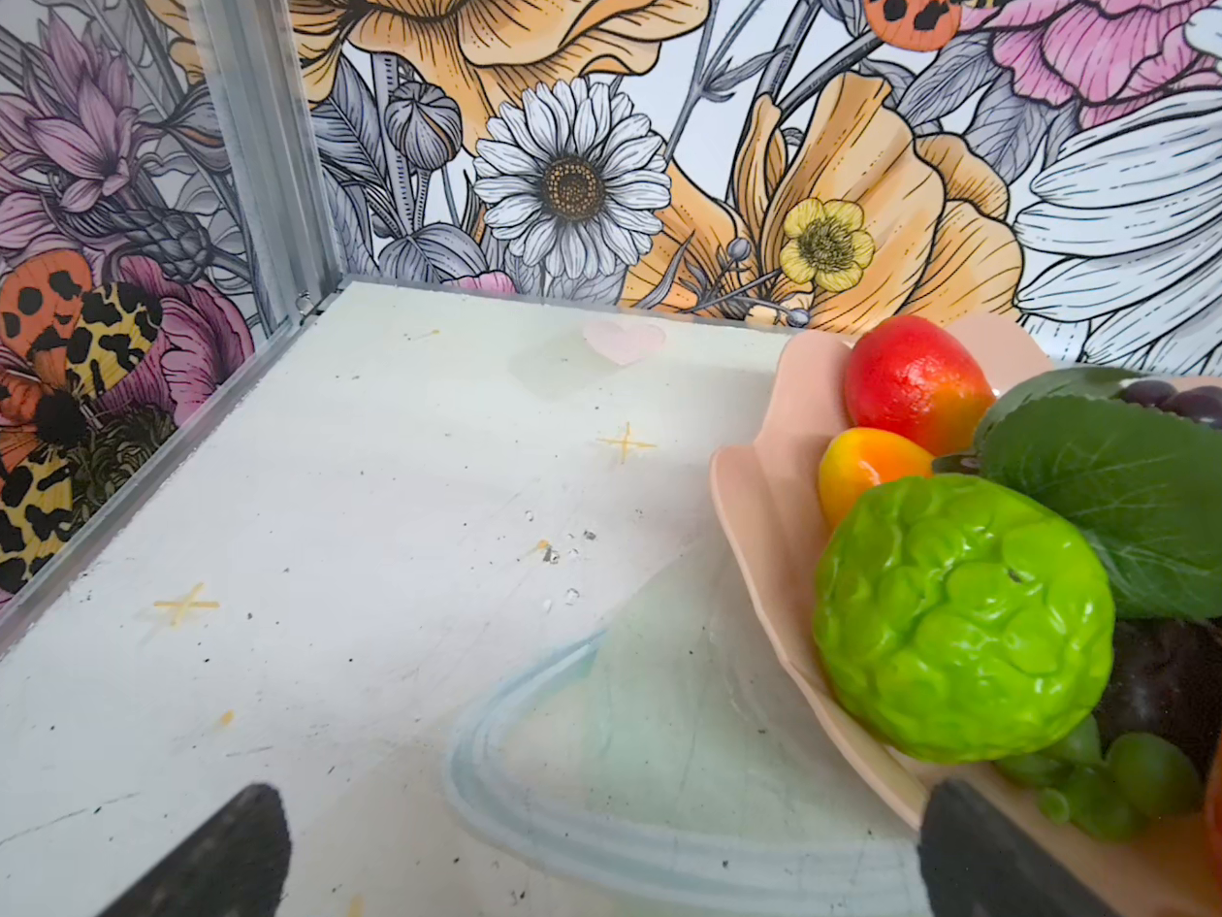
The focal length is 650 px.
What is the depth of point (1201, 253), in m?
0.390
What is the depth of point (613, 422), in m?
0.343
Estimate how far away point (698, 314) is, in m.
0.467
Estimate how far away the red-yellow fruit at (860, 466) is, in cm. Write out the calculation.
Physical size ≈ 3.7 cm
Edges: (818, 491), (908, 439)
Size in pixels = √((908 − 818)² + (491 − 439)²) = 104 px
Depth = focal length × physical size ÷ size in pixels = 650 × 3.7 ÷ 104 = 23.1 cm
